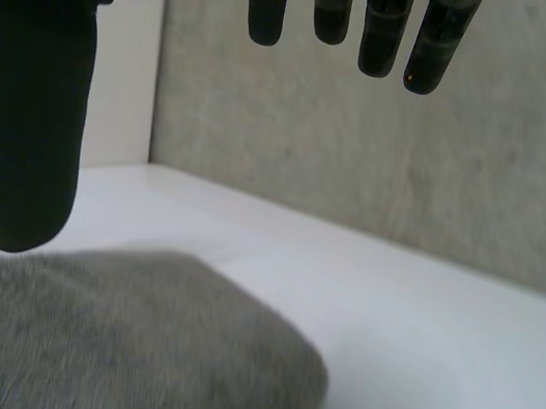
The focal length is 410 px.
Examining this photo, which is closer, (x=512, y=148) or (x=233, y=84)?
(x=512, y=148)

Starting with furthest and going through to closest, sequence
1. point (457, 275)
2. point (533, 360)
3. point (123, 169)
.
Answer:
point (123, 169) > point (457, 275) > point (533, 360)

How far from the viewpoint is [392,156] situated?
64.7 centimetres

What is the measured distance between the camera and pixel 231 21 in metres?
0.773

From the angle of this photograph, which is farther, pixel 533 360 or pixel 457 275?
pixel 457 275

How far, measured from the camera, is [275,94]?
0.745m

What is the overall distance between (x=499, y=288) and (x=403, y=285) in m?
0.145

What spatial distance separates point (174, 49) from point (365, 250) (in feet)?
1.936

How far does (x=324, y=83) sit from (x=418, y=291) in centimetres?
36.8

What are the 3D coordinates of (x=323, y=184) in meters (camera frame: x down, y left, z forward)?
(-0.035, -0.087, 0.718)

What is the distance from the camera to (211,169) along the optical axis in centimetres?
85.4

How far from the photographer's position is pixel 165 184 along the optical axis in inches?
30.98

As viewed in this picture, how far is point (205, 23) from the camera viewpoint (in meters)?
0.808

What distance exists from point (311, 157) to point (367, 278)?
0.267 metres

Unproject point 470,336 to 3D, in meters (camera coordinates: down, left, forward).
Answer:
(0.135, -0.202, 0.434)

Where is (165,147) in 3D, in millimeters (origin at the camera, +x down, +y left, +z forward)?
(-131, 248, 922)

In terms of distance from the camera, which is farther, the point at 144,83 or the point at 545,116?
the point at 144,83

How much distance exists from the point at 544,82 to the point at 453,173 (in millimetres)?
158

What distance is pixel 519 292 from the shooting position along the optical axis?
564 millimetres

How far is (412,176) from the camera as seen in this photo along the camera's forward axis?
2.077ft

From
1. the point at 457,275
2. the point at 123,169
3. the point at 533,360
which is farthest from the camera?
the point at 123,169

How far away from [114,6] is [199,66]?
198 mm

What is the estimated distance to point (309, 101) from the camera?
27.90 inches
